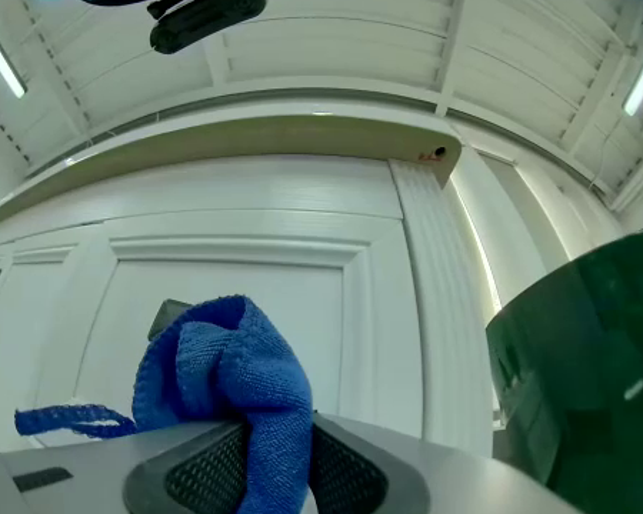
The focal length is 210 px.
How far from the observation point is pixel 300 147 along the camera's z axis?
0.766 feet

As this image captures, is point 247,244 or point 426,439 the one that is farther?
point 247,244

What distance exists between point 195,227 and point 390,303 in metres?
0.160

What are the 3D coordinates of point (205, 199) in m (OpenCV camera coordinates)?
(-0.106, -0.058, 0.187)

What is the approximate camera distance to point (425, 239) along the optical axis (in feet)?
0.568

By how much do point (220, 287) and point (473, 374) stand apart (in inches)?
6.99

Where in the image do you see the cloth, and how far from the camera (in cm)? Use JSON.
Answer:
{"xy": [277, 436], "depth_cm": 6.6}

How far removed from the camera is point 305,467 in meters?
0.066

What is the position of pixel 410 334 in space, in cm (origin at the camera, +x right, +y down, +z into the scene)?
(5.7, 4.6, 12.7)

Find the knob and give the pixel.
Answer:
(169, 319)

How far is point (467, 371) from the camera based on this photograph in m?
0.114

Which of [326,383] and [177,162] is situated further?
[177,162]

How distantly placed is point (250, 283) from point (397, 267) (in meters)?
0.104

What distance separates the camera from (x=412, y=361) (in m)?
0.117

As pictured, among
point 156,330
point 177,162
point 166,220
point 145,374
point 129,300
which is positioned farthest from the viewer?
point 177,162

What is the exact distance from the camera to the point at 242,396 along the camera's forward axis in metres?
0.068

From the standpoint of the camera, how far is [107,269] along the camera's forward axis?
0.443ft

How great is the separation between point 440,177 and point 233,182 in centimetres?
22.8

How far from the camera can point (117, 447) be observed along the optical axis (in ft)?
0.094
